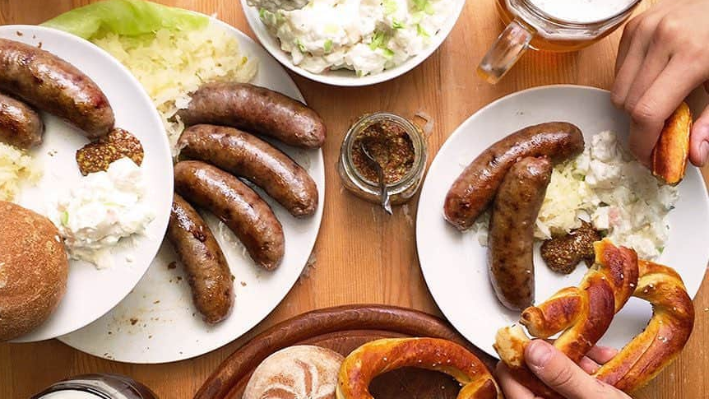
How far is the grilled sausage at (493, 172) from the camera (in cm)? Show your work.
Edge pixels: (444, 219), (579, 128)
Actual size across the line of sight: about 13.4 cm
Size in the image = sqrt((579 - 444)^2 + (219 - 128)^2) = 163 px
Focal length: about 830 px
Distance from the camera = focal length * actual size / size in the image = 830 * 13.4 / 163 = 68.2 cm
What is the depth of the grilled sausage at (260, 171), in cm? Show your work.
Edge pixels: (182, 131), (319, 200)
Actual size across the line of sight: about 12.8 cm
Size in the image = sqrt((319 - 182)^2 + (200 - 131)^2) = 153 px
Distance from the camera = focal length * actual size / size in the image = 830 * 12.8 / 153 = 69.4 cm
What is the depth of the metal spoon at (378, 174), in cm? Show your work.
Edge pixels: (363, 142), (390, 215)
Actual size across the line of sight: about 6.4 cm
Size in the image = sqrt((390 - 363)^2 + (215 - 142)^2) = 78 px
Distance from the camera = focal length * actual size / size in the image = 830 * 6.4 / 78 = 68.1 cm
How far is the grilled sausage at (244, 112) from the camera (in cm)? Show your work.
Edge pixels: (179, 111), (325, 139)
Actual size across the line of sight: about 12.5 cm
Size in the image = sqrt((325 - 179)^2 + (139 - 111)^2) = 149 px
Distance from the camera = focal length * actual size / size in the image = 830 * 12.5 / 149 = 69.6 cm
